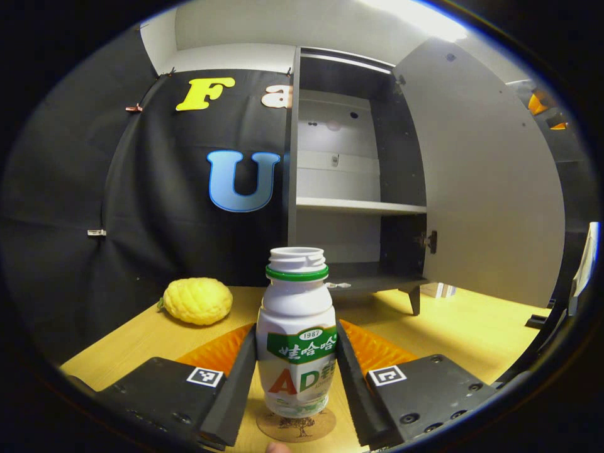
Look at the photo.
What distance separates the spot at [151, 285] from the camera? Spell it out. seventy centimetres
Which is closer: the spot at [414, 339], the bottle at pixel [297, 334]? the bottle at pixel [297, 334]
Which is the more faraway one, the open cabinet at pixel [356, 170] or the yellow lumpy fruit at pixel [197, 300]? the open cabinet
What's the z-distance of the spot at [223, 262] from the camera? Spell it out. seventy-nine centimetres
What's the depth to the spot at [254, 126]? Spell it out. eighty-four centimetres
